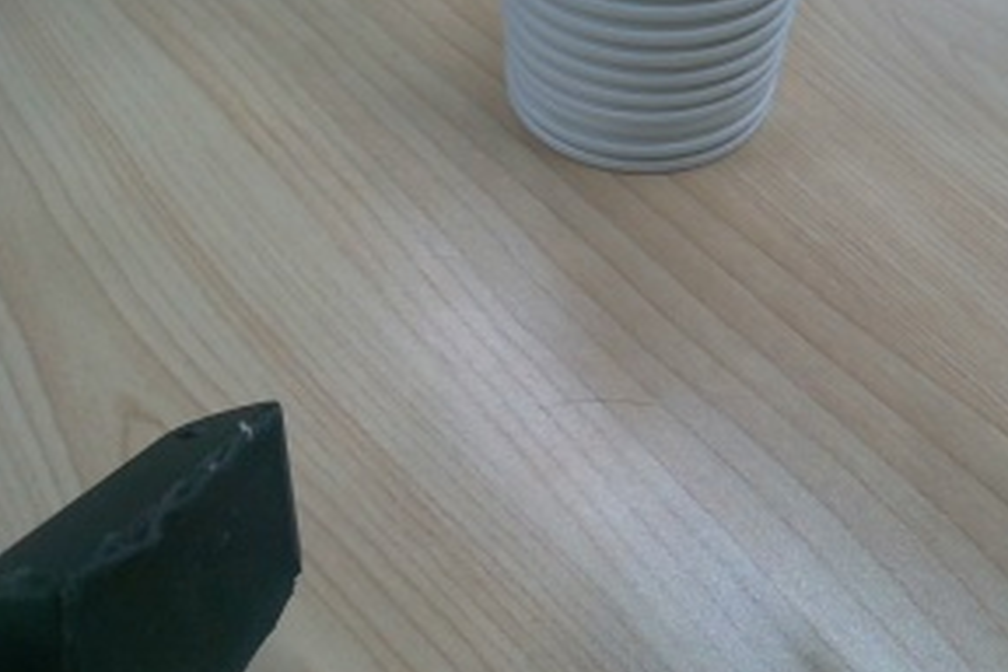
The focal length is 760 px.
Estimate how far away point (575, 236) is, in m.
0.182
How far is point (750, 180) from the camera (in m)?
0.193
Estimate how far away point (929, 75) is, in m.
0.216
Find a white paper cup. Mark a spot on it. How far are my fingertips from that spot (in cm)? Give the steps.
Where the fingertips would meet: at (657, 425), depth ≈ 11.2 cm
White paper cup: at (645, 40), depth ≈ 16.0 cm
Ahead = object depth - fingertip depth = 16.0 - 11.2 = 4.8 cm
Right of the fingertips ≈ 0.1 cm
Down from the fingertips ≈ -7.9 cm
Distance = sqrt(ahead^2 + right^2 + down^2) = sqrt(4.8^2 + 0.1^2 + (-7.9)^2) = 9.2 cm
